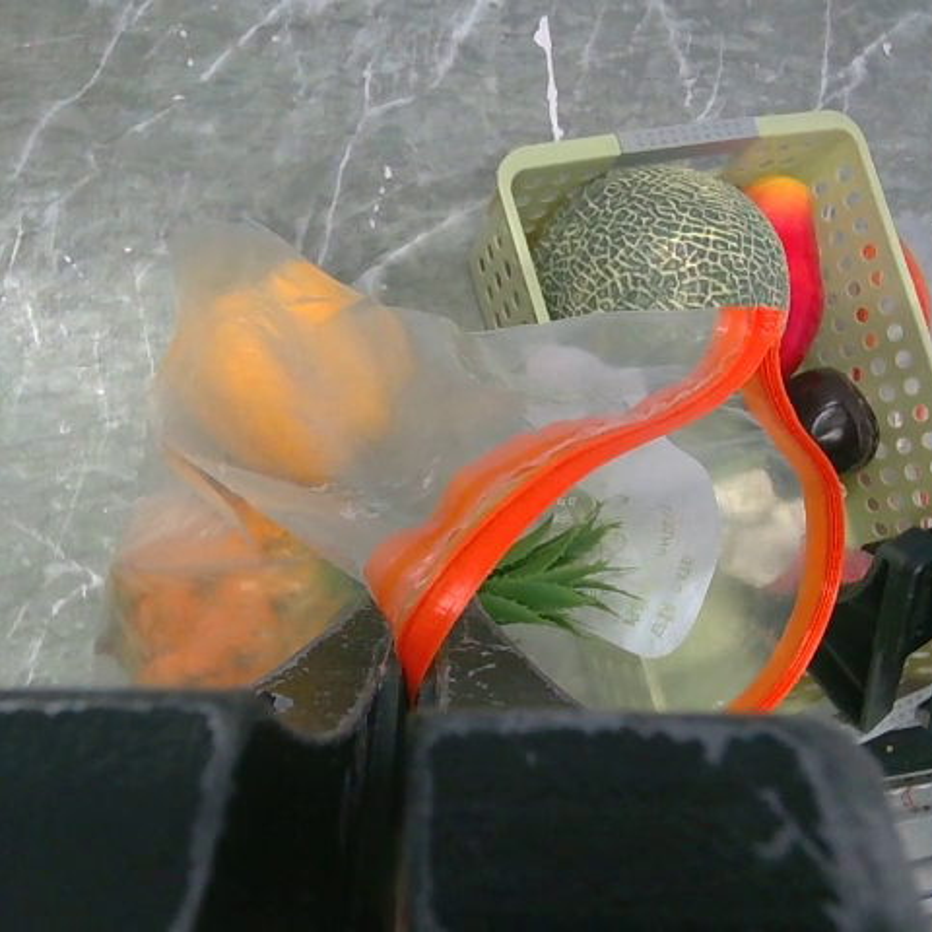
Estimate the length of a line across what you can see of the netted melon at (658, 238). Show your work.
Actual size ≈ 10.1 cm
Endpoints: (536, 244), (775, 234)
Apparent size = √((775 − 536)² + (244 − 234)²) = 239 px
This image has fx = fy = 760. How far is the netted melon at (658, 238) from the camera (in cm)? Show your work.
Distance from the camera = focal length × actual size / apparent size = 760 × 10.1 / 239 = 32.1 cm
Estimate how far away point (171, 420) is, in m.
0.34
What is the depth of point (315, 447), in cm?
29.3
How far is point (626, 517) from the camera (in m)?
0.25
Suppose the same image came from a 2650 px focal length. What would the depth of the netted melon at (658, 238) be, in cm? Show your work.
Distance from the camera = focal length × actual size / apparent size = 2650 × 10.1 / 239 = 112.0 cm
